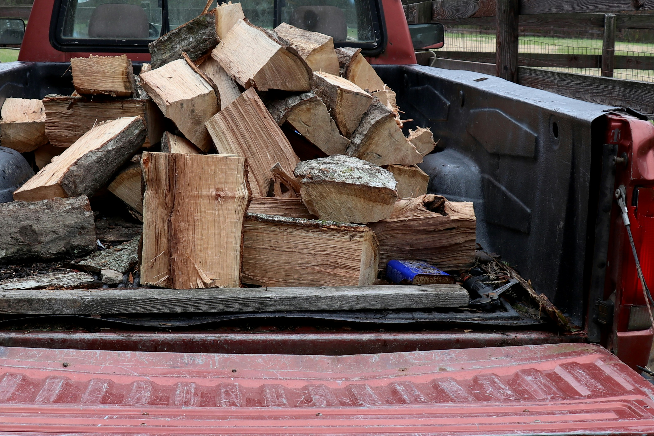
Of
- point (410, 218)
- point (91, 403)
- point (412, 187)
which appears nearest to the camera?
point (91, 403)

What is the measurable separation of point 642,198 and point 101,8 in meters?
2.91

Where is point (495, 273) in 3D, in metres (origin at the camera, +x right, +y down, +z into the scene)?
(0.49, 0.17, 2.47)

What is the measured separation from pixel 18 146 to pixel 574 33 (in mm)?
8321

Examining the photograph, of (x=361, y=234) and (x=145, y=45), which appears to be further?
(x=145, y=45)

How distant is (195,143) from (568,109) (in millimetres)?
1258

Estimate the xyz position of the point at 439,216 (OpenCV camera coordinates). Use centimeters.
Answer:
(33, -1, 248)

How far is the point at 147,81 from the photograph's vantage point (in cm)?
288

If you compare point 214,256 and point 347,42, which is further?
point 347,42

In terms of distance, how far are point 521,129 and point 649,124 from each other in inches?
19.7

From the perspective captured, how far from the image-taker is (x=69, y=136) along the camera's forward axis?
10.1 ft

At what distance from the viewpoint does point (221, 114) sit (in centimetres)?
273

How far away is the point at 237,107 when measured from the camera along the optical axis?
8.97 feet

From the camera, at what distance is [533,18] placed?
908 centimetres

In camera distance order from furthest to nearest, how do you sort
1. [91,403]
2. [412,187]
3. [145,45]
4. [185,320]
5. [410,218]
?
[145,45] → [412,187] → [410,218] → [185,320] → [91,403]

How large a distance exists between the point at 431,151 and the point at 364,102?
1.41 ft

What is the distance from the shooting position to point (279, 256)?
2.26 meters

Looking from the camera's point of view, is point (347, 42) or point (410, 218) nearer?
point (410, 218)

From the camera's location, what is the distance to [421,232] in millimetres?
2472

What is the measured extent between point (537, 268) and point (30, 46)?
272cm

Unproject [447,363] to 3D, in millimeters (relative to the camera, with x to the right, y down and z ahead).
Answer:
(278, 340, 1931)

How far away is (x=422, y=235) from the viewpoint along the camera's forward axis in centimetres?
247

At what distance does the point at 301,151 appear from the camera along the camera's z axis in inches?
117
